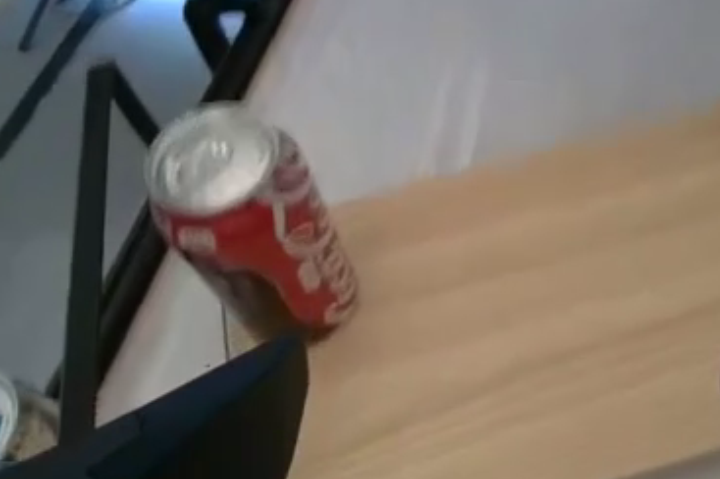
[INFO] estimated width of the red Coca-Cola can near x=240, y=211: 5.8 centimeters
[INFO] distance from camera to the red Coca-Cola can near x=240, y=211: 23.9 centimeters
